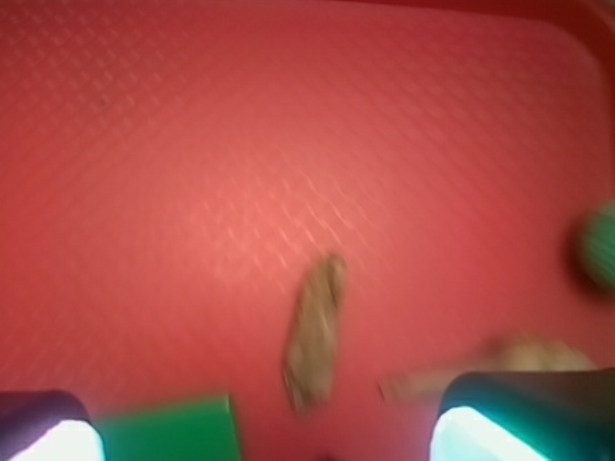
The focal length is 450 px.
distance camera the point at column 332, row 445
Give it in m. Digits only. 0.192
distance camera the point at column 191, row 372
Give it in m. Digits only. 0.190
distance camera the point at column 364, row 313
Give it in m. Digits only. 0.205
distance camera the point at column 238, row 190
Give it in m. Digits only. 0.208
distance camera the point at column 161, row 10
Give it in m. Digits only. 0.220
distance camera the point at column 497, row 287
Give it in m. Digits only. 0.215
